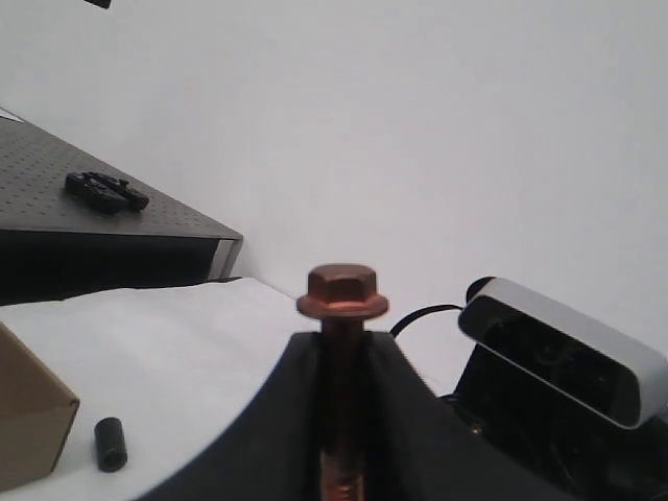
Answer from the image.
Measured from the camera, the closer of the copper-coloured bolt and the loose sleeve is the copper-coloured bolt.
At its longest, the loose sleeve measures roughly 3.8 cm.
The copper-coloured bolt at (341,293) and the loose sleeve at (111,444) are 29.9 cm apart.
